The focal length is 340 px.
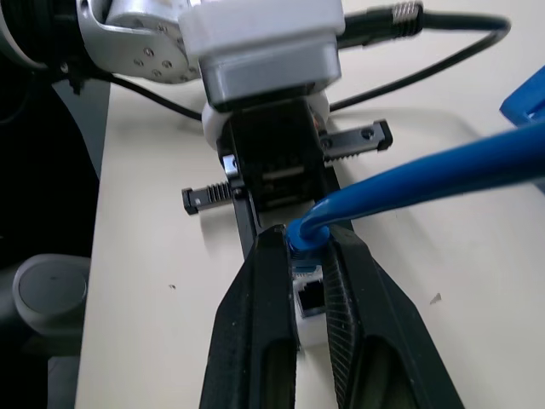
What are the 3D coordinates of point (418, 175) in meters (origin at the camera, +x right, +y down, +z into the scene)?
(0.022, -0.004, 0.048)

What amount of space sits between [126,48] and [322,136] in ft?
0.393

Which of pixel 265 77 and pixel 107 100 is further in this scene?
pixel 107 100

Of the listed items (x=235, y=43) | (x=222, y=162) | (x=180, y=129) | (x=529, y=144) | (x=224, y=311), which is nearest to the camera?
(x=529, y=144)

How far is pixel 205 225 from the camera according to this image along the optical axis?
0.190 meters

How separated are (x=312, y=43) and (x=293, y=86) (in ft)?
0.041

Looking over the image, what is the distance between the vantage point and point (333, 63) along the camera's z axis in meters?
0.095

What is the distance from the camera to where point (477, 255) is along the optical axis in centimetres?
16.5

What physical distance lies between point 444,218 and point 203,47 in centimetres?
15.1

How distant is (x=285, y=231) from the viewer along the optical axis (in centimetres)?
8.6

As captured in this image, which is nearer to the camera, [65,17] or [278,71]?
[278,71]

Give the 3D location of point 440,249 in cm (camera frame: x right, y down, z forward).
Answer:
(8.7, 2.3, 16.9)

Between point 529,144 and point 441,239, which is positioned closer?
point 529,144

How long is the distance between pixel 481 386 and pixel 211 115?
0.512ft

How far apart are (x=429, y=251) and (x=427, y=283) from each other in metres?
0.017

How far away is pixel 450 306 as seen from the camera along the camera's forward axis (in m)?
0.153

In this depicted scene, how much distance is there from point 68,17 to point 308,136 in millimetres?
146

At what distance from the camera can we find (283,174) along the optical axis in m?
0.137

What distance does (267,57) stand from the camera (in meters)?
0.093

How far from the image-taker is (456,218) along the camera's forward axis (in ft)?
0.585

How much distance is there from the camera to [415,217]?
0.181 metres

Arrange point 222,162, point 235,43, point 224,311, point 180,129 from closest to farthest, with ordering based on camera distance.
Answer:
point 224,311 → point 235,43 → point 222,162 → point 180,129

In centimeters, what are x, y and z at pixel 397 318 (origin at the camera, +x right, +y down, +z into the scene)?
(2.4, 2.1, 6.2)
